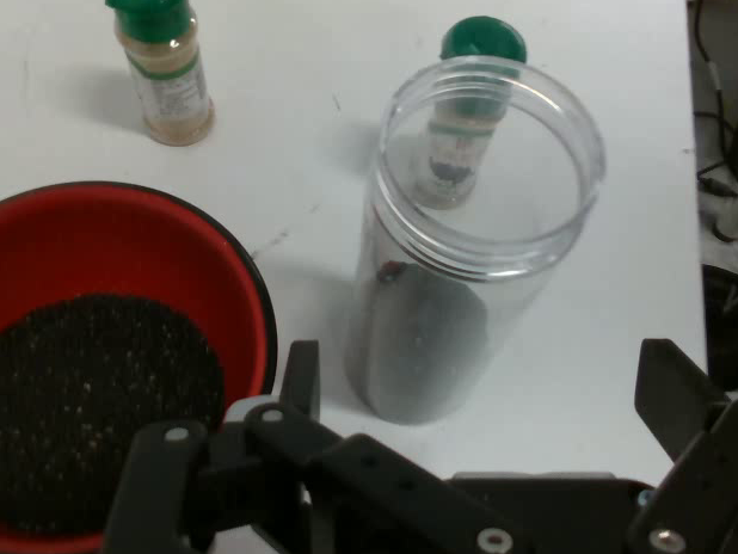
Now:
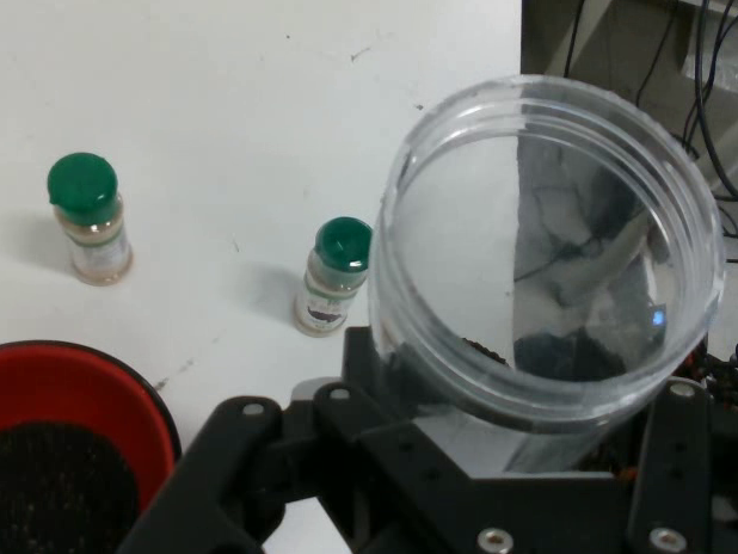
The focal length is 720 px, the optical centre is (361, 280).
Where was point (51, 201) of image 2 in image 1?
[107, 1]
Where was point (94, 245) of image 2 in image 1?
[164, 76]
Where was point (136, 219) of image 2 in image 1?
[218, 73]
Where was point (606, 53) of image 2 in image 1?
out of view
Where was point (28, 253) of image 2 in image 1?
[93, 110]
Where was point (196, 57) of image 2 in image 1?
out of view
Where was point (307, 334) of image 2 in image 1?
[426, 205]
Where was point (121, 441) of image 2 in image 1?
[200, 317]
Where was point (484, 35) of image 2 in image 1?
out of view
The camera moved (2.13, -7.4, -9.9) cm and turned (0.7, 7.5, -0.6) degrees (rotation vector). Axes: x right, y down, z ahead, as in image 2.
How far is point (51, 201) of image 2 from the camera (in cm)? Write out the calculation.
In image 1: (107, 1)
Lens distortion: small
With the camera's turn undone = (107, 1) rotated by (-0.7, -7.5, 0.6) degrees = (0, -8)
Parallax in y = -8 − 201 = -209 px
Pixels from centre = -8 − 280 = -288 px
Depth = (focal length × move down − pixels from centre × move ahead) / parallax = (720 × (-7.4) − (-288) × (-9.9)) / (-209) = (-5328 − 2851.2) / (-209) = -8179.2 / (-209) = 39.1 cm
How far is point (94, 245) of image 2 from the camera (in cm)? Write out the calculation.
In image 1: (164, 76)
Lens distortion: small
With the camera's turn undone = (164, 76) rotated by (-0.7, -7.5, 0.6) degrees = (61, 74)
Parallax in y = 74 − 245 = -171 px
Pixels from centre = 74 − 280 = -206 px
Depth = (focal length × move down − pixels from centre × move ahead) / parallax = (720 × (-7.4) − (-206) × (-9.9)) / (-171) = (-5328 − 2039.4) / (-171) = -7367.4 / (-171) = 43.1 cm
